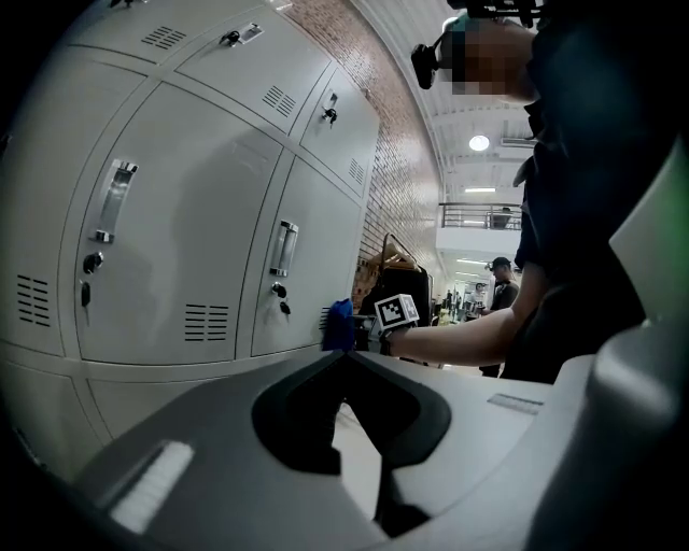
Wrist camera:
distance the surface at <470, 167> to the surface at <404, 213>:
4.0 m
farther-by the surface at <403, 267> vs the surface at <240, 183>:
1.2 m
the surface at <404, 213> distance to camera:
2.0 m
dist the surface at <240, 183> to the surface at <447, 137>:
5.4 m
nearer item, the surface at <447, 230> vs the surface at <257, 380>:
the surface at <257, 380>
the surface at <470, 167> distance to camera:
3.5 m
